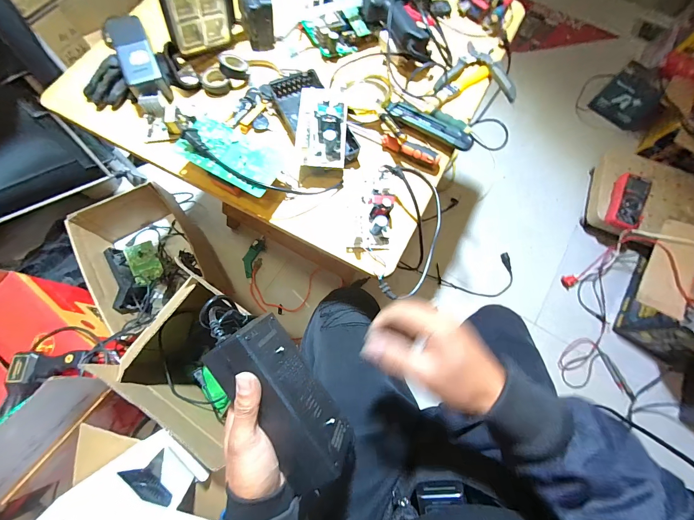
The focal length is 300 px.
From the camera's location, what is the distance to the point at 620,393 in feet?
2.88

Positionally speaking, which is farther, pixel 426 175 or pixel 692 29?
pixel 692 29

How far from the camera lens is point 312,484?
0.962ft

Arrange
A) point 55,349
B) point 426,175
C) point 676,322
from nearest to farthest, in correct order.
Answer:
point 426,175, point 55,349, point 676,322

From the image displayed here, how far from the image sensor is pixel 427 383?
10.56 inches

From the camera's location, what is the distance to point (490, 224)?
40.65 inches

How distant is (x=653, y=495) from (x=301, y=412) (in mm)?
310

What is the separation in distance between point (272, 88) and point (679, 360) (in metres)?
1.25

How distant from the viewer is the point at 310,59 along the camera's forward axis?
0.53 meters

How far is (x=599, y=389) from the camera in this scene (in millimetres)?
877

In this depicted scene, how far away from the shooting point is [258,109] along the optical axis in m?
0.49

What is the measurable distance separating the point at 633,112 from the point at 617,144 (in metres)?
0.15

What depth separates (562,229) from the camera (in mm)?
1015

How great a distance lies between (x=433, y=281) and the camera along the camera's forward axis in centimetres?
96.0

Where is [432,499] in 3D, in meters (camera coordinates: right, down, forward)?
(0.096, 0.271, 0.333)

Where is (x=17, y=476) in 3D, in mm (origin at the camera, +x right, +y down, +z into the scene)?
(-594, 390, 533)

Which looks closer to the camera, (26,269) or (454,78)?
(454,78)

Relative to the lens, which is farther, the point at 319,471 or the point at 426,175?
the point at 426,175

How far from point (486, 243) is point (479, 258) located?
0.188 ft

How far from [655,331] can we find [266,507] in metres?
1.13

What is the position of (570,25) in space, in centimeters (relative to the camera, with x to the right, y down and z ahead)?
(98.0, -102.6, 129.4)

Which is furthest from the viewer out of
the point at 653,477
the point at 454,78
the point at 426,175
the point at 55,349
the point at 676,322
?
the point at 676,322

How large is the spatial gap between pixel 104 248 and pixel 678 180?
182.3 cm
